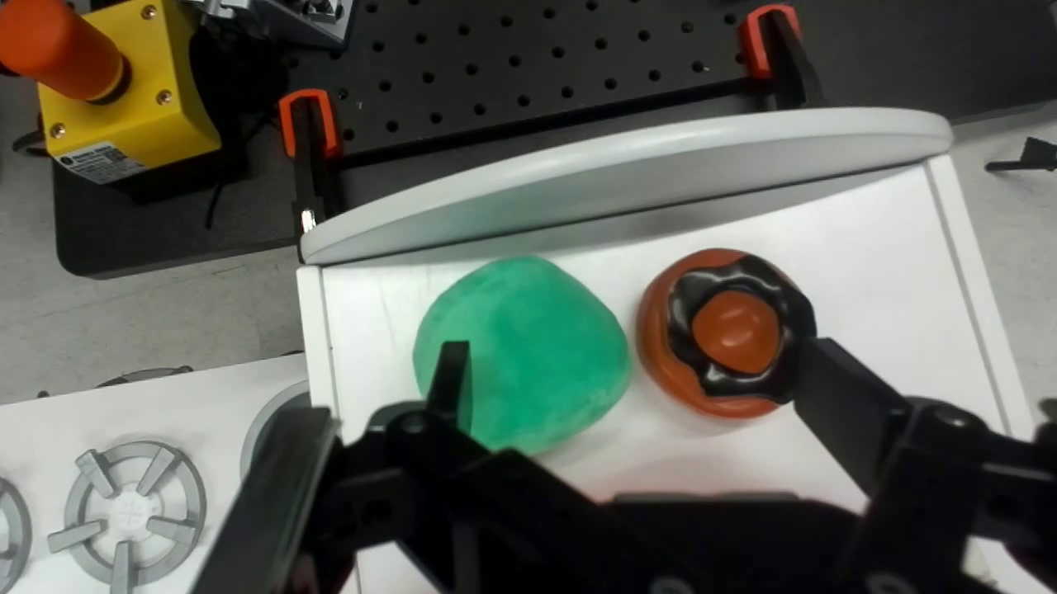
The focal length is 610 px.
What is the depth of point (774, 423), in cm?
22.2
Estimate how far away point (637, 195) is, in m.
0.22
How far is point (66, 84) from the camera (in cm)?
27.7
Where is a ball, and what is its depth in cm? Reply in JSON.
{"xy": [537, 354], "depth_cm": 16.9}
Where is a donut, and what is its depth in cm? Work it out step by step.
Location: (734, 331)
Edge pixels: (692, 408), (753, 255)
Size in the image = sqrt((753 - 692)**2 + (408 - 255)**2) = 165 px
True size ~ 5.7 cm
Distance from the camera = focal length * true size / size in the image = 610 * 5.7 / 165 = 21.1 cm
